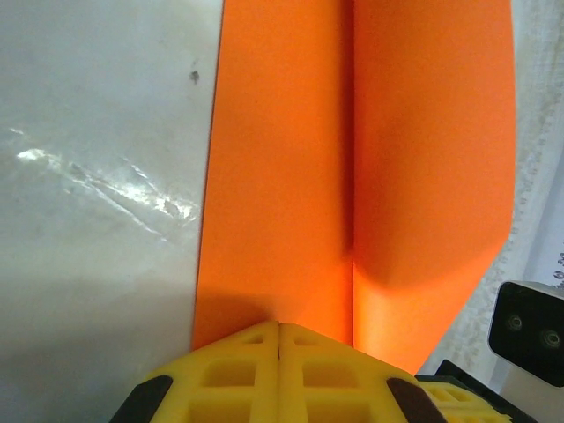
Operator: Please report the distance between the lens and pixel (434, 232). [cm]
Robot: 10.3cm.
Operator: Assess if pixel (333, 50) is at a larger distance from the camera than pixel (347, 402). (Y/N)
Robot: Y.
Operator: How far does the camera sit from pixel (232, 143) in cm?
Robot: 7.2cm.
